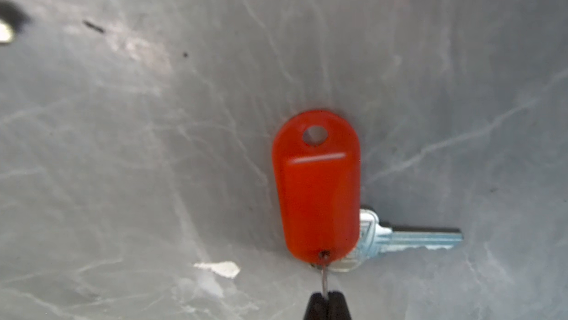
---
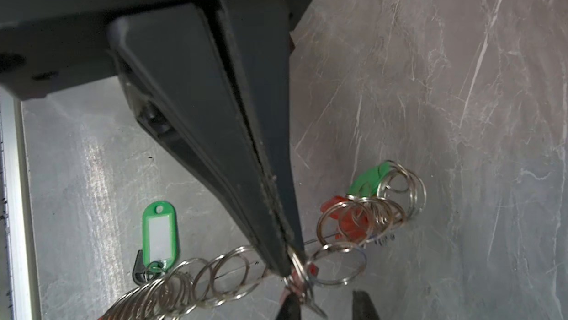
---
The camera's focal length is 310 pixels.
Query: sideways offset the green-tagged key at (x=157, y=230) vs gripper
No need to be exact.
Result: Should be 13 cm left.
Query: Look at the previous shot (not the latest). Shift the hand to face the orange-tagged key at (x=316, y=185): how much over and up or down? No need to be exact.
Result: Correction is 0 cm left and 4 cm up.
